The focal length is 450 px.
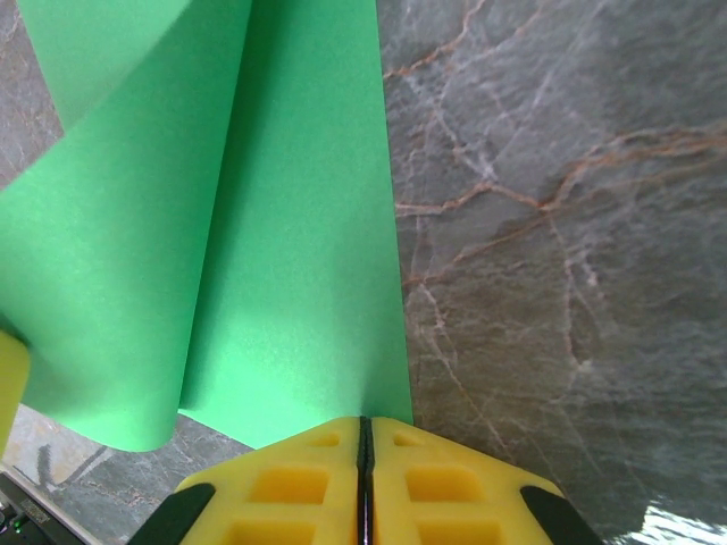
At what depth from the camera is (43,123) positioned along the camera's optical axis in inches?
4.87

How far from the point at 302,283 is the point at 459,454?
4.1cm

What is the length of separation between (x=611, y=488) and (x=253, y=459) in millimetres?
55

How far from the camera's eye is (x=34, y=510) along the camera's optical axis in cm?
36.6

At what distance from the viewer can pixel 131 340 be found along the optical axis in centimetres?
9.7

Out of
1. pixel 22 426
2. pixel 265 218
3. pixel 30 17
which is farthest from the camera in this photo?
pixel 22 426

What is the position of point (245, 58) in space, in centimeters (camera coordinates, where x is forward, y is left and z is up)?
(7.4, 2.0, 3.5)

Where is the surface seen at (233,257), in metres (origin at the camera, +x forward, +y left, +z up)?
(0.094, 0.029, 0.002)

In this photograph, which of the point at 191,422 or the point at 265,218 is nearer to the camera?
the point at 265,218

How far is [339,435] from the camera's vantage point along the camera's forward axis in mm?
79

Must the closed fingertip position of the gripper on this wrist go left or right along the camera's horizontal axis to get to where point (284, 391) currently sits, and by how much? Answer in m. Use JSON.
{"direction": "left", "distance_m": 0.020}

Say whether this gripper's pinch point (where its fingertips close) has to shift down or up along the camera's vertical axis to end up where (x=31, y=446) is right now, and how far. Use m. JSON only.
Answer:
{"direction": "down", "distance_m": 0.085}

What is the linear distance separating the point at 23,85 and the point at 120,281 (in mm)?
80

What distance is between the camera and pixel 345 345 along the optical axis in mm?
86

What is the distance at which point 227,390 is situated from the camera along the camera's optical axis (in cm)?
11.7

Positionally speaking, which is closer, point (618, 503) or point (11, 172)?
point (618, 503)

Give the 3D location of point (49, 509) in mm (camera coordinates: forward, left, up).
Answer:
(353, 256, -193)

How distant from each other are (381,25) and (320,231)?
0.111 feet

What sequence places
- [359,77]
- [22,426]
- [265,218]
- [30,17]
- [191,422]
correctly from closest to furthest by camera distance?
[359,77] → [265,218] → [30,17] → [191,422] → [22,426]

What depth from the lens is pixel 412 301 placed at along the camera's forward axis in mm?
75

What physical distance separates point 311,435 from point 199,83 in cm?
6.2

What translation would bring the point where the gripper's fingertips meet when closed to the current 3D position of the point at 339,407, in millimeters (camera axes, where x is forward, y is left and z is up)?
(1, 7, 6)

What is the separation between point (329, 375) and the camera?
0.09 meters

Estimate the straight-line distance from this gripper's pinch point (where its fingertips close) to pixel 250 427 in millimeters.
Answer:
42

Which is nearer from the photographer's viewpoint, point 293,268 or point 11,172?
point 293,268

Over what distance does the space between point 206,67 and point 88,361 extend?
0.07m

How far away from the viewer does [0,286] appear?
0.302 ft
